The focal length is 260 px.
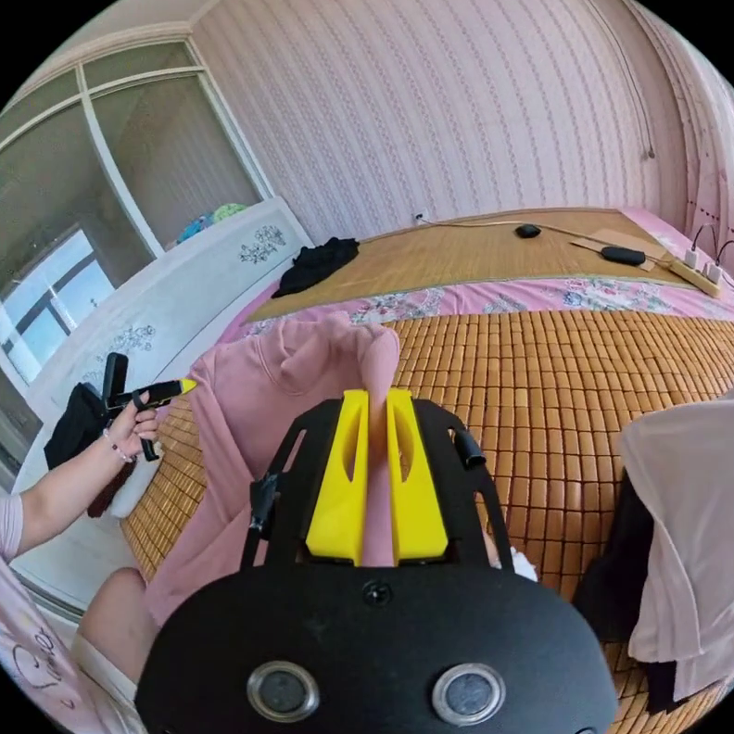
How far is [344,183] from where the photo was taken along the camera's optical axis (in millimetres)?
1491

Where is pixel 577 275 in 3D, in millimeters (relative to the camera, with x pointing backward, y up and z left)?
(-578, 278, -600)

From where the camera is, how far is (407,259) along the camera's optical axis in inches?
43.01

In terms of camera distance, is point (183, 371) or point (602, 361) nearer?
point (602, 361)

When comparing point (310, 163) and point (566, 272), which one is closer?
point (566, 272)

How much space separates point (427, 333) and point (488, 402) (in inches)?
10.42

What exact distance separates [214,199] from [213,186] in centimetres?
10.6

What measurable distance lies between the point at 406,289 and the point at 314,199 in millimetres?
1299

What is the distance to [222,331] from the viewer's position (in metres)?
1.31

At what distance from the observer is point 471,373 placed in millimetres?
475

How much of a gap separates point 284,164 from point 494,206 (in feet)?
4.64

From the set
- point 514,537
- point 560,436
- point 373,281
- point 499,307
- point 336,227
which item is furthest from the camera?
point 336,227

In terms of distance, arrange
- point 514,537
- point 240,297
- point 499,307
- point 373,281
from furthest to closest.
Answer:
1. point 240,297
2. point 373,281
3. point 499,307
4. point 514,537

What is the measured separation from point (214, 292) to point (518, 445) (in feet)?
5.00

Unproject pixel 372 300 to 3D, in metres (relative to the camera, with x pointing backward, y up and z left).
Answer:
(-0.893, 0.231, -0.016)

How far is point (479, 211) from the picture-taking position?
52.15 inches

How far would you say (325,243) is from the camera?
1.69 metres

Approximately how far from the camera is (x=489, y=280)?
714 millimetres

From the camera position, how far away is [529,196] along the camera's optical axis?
1130 millimetres

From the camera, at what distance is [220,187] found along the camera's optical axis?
1.51 m

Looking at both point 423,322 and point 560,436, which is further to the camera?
point 423,322

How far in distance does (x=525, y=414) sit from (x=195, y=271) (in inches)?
61.33

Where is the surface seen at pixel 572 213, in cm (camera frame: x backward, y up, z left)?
(-95.7, 82.0, -103.6)
